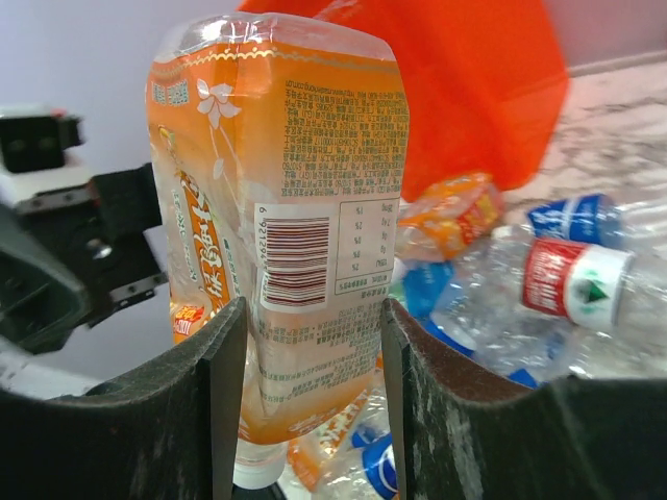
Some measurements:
the point at <267, 241> vs the point at <472, 31>, which is further away
point at <472, 31>
Estimate depth: the point at <157, 471>. I need it in centimetres. Just the number.
6.4
In this picture, how far from the camera is the point at <434, 203> in centimetres? Just the number.
52.3
What distance is the point at <509, 93> from the camera at in centimetres? Just the number.
48.2
From the camera, how far is the point at <322, 256> in centimetres? Just the number.
12.9
distance camera the point at <328, 190>
I need it in centimetres. Just the number.
12.3
How far is the point at <434, 203> from the point at <157, 471> in centimetres? Just the number.
49.3
